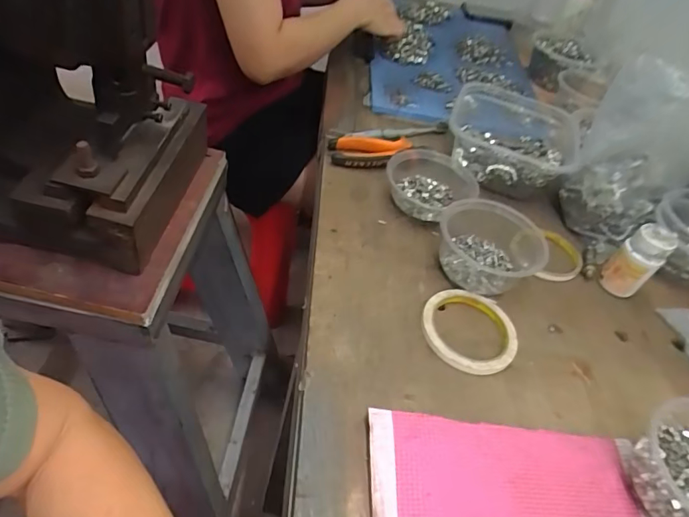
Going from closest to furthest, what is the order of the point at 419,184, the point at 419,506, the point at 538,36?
the point at 419,506
the point at 419,184
the point at 538,36

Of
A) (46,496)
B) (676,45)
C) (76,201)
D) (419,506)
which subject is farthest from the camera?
(676,45)

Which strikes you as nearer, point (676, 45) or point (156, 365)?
point (156, 365)

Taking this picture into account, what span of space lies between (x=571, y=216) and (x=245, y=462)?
2.482 feet

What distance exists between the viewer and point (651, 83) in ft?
1.80

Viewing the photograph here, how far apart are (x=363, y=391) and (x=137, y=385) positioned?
0.31 metres

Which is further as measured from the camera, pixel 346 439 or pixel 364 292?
pixel 364 292

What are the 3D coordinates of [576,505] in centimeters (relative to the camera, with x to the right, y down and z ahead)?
(18.6, 19.8, 40.4)

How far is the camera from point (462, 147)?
27.04 inches

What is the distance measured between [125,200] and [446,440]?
36.7 cm

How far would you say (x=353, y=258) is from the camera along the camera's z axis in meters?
0.56

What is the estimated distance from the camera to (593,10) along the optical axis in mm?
1154

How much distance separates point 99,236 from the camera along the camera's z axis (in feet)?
1.62

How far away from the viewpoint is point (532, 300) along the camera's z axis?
561 millimetres

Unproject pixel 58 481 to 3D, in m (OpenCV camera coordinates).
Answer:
(-0.178, 0.139, 0.297)

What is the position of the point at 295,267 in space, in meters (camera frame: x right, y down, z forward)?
(-0.159, 0.028, 1.557)

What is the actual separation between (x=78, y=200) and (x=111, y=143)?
0.234 feet

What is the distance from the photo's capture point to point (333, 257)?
1.814ft

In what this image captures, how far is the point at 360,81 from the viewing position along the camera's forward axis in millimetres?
831

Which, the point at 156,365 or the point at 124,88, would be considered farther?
the point at 156,365

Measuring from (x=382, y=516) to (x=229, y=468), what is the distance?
59.4 cm

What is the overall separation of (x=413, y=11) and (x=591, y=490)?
3.048 ft

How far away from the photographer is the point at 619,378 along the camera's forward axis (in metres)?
0.51
